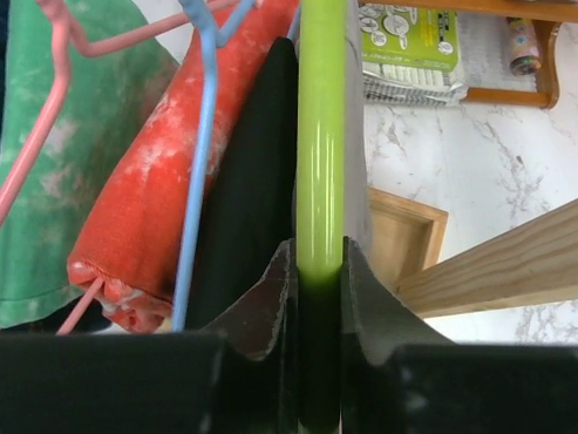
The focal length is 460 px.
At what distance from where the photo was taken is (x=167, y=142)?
0.786 feet

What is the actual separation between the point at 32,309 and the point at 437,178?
0.506m

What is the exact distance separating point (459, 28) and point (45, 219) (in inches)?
25.65

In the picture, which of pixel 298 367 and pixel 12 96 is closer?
pixel 298 367

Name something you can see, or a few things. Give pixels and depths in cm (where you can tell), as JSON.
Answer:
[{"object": "red garment", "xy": [162, 180], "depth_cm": 23.3}, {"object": "lime-green hanger", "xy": [321, 87]}]

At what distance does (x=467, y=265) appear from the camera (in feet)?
1.096

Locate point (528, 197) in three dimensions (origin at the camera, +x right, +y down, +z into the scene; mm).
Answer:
(337, -27, 619)

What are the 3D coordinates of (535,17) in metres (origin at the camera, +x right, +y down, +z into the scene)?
(0.297, -0.241, 0.517)

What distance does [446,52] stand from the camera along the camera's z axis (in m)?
0.608

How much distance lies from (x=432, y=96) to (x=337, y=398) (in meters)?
0.587

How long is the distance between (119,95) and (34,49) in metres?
0.061

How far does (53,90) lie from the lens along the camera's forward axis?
120 millimetres

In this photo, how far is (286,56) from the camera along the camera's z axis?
0.263 m

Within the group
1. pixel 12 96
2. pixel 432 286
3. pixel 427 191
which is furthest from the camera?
pixel 427 191

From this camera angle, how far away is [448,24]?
0.620 m

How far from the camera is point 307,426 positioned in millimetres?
105

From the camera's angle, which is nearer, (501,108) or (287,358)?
(287,358)

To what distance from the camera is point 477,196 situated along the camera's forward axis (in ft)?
2.031
